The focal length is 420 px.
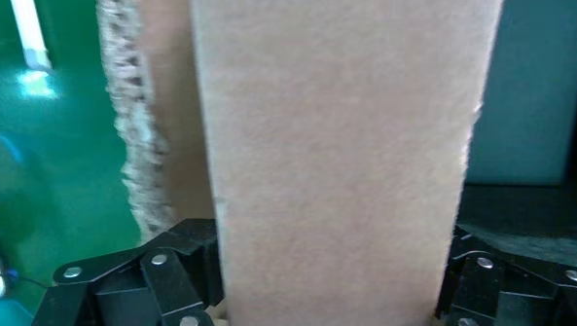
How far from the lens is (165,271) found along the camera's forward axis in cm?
11.2

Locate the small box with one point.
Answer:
(333, 146)

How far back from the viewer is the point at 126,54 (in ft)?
0.608

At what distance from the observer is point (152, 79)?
18.7 centimetres

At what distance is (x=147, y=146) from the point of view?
0.645 feet

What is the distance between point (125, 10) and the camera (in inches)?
6.99
